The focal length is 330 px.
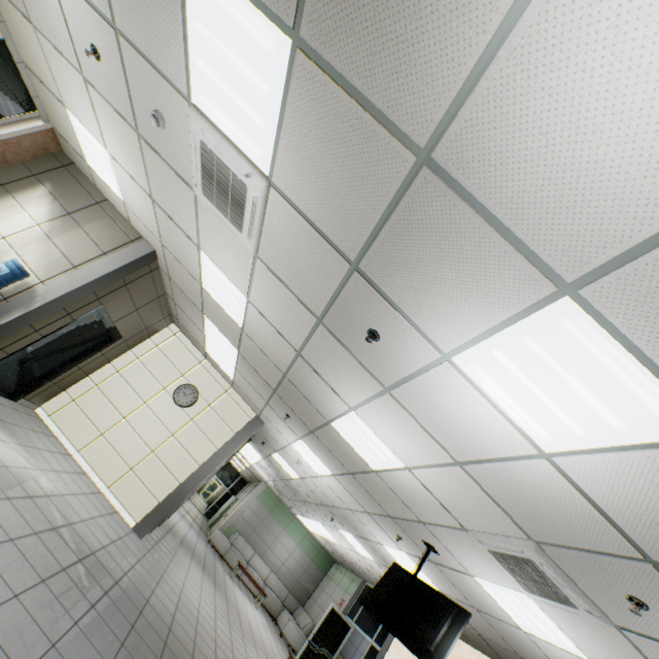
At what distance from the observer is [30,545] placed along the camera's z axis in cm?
336

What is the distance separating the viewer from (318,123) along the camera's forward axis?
2.06 metres

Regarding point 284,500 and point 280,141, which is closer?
point 280,141

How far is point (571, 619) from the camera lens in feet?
11.7

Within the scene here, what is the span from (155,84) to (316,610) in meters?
17.4

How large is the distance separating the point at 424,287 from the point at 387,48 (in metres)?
1.31

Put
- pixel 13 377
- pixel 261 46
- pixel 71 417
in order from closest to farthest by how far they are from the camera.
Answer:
pixel 261 46 < pixel 13 377 < pixel 71 417

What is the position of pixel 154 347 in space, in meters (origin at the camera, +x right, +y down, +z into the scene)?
(-4.36, 0.45, 8.23)

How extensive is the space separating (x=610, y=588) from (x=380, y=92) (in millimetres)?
4194

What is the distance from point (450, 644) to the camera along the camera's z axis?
14.0ft

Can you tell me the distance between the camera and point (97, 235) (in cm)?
573

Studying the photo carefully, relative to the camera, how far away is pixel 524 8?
1.20 m

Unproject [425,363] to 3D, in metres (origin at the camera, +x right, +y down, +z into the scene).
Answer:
(0.80, 0.29, 2.72)

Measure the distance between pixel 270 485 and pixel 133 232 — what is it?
42.8 feet

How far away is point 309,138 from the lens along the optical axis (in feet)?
7.16

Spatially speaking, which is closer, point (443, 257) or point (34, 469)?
point (443, 257)

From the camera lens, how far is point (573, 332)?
1756 mm

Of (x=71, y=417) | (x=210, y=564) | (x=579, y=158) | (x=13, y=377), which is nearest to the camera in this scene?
(x=579, y=158)

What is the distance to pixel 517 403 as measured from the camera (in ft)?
7.56

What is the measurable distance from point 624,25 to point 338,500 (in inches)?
332

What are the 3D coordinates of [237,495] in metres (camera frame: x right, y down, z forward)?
(-6.07, 10.95, 21.69)

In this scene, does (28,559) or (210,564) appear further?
(210,564)

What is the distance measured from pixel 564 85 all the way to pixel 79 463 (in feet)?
29.6
